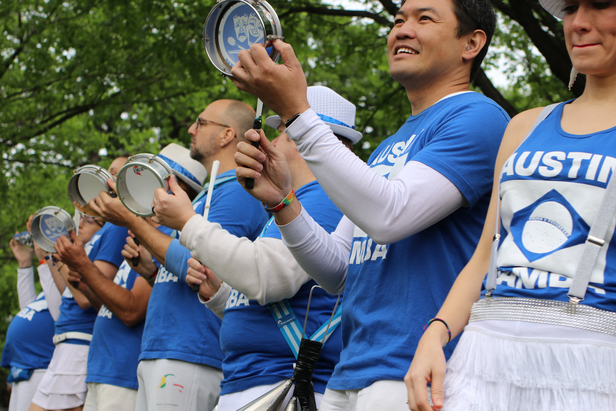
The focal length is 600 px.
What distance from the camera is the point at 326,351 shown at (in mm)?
2750

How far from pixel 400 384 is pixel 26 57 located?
9.02 meters

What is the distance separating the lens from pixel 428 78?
2330 mm

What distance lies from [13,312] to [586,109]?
14.5 meters

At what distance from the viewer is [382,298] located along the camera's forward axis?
2.01m

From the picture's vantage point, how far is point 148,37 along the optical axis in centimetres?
821

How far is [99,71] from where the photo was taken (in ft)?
27.6

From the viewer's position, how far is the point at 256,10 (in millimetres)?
2082

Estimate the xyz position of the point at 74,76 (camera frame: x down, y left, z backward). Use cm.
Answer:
(-184, 334, -861)

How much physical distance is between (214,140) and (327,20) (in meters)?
5.51

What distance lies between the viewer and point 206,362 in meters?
3.60

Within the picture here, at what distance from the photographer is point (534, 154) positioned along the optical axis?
160 cm

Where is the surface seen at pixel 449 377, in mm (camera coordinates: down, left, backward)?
(440, -362, -1539)

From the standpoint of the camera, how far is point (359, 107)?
7.94 metres

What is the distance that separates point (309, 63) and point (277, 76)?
13664mm

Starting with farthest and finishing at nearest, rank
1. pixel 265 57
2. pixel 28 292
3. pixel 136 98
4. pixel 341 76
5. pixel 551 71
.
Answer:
pixel 341 76
pixel 136 98
pixel 28 292
pixel 551 71
pixel 265 57

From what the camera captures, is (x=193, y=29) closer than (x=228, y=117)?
No

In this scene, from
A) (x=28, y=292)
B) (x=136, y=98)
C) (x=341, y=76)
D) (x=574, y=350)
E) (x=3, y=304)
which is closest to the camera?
(x=574, y=350)

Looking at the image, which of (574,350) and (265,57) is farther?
(265,57)

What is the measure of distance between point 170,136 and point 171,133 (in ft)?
0.56

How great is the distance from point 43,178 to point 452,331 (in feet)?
41.5

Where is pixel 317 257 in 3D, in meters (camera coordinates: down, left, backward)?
(0.21, -0.04, -2.43)

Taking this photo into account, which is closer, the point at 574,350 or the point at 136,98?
the point at 574,350
